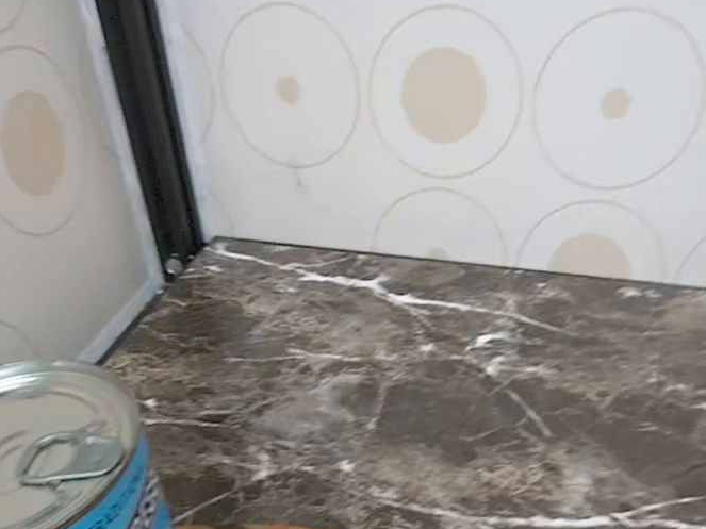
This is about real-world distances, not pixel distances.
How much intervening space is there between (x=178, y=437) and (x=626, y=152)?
334 millimetres

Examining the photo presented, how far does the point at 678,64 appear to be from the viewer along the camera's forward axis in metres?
0.461

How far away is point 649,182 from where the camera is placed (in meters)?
0.492

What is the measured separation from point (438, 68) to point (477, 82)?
27mm

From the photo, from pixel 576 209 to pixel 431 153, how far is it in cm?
10.8

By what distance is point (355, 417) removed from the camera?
386 mm

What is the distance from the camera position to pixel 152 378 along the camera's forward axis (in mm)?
425

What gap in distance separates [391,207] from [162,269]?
199 mm

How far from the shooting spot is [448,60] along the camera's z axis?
1.636 feet

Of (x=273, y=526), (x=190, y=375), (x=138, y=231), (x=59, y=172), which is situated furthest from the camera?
(x=138, y=231)

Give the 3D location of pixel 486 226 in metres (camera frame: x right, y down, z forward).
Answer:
(0.098, -0.022, 0.538)

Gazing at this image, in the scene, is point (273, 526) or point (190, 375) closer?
point (273, 526)

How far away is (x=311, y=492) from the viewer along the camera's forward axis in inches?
13.43

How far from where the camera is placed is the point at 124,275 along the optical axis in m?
0.564

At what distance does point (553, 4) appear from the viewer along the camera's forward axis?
18.42 inches

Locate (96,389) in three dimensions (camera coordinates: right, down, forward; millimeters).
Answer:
(-86, 40, 239)

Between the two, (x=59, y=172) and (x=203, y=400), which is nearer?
(x=203, y=400)

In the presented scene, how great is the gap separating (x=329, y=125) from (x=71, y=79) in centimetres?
17.3

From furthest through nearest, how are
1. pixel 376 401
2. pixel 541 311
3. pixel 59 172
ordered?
pixel 59 172 > pixel 541 311 > pixel 376 401

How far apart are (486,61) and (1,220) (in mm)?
315

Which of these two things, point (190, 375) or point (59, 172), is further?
point (59, 172)

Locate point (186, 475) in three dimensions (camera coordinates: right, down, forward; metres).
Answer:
(-0.085, 0.102, 0.356)

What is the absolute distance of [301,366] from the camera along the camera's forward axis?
1.395 feet
